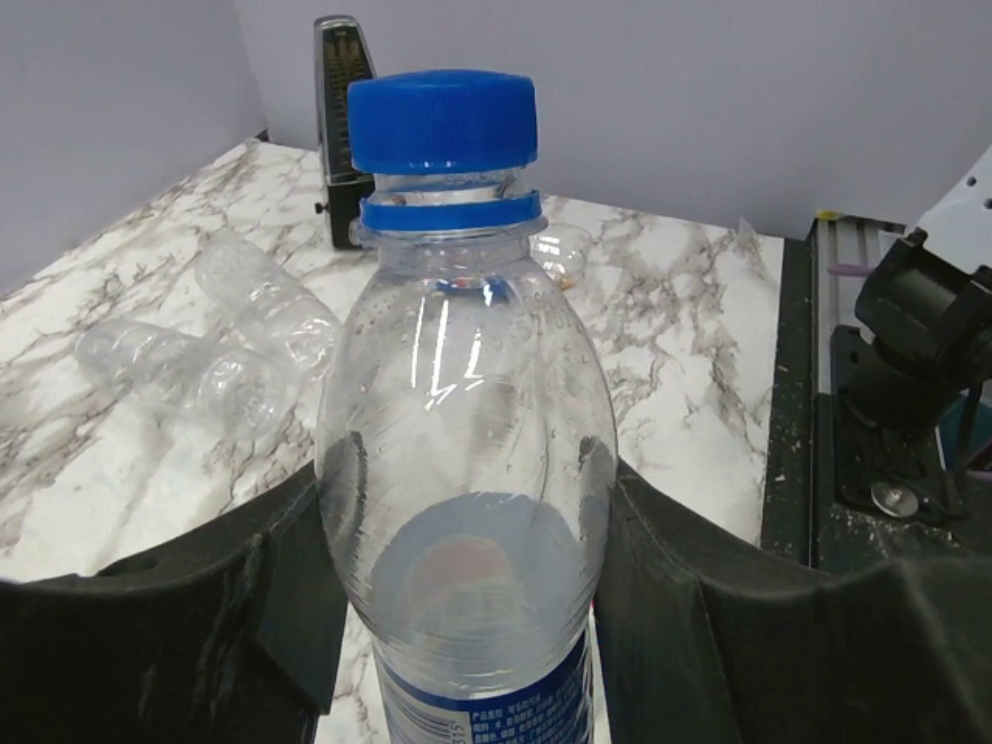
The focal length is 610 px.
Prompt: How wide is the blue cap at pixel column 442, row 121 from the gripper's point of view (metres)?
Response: 0.015 metres.

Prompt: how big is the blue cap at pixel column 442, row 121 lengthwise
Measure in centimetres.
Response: 2.8 centimetres.

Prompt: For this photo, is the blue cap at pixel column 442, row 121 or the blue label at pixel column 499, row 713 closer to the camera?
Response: The blue cap.

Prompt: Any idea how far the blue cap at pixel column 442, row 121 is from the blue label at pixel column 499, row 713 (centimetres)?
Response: 9.9 centimetres.

